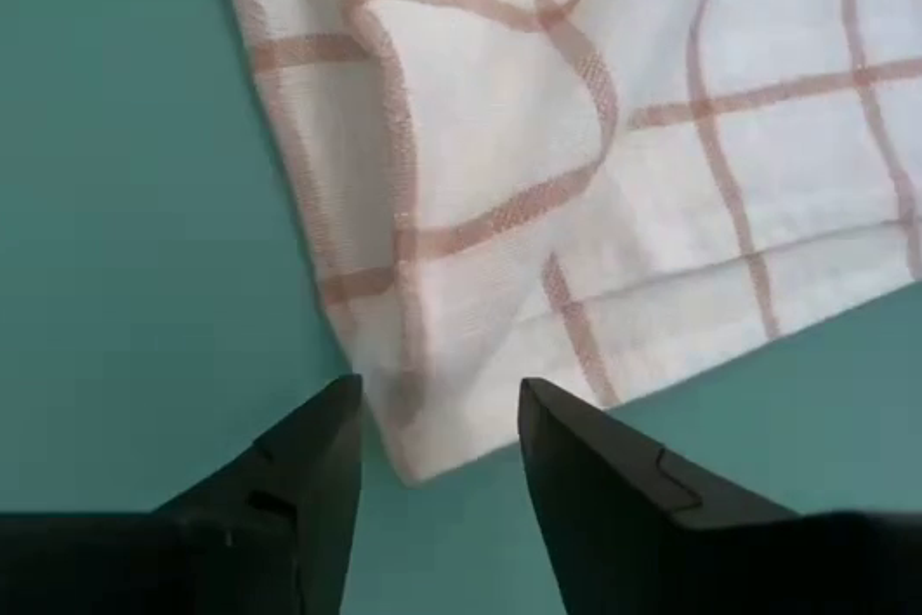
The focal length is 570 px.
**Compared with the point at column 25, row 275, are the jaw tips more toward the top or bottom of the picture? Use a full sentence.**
The jaw tips are closer to the bottom edge than the point at column 25, row 275.

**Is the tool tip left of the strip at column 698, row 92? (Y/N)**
Y.

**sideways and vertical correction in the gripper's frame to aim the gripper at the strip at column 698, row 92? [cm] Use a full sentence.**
It's 8.4 centimetres to the right and 5.6 centimetres up in the gripper's frame.

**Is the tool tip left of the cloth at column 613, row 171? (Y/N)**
Y.

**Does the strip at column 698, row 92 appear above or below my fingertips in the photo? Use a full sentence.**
In the photo, the strip at column 698, row 92 is above the fingertips.

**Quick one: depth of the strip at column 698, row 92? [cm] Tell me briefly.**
About 16.8 centimetres from the camera.

